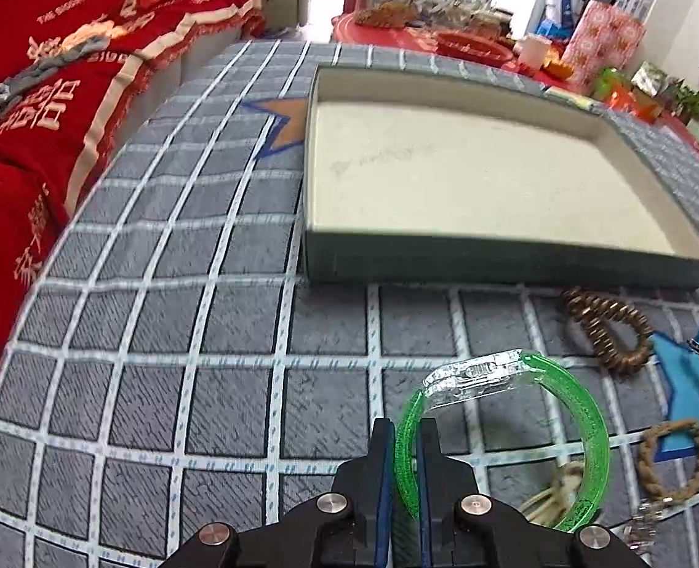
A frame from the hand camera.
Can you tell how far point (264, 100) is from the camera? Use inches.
12.0
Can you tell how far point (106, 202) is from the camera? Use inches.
8.5
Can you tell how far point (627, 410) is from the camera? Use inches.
5.6
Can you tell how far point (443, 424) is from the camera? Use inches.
5.5
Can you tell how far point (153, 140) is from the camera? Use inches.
10.3
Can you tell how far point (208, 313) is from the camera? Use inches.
6.6
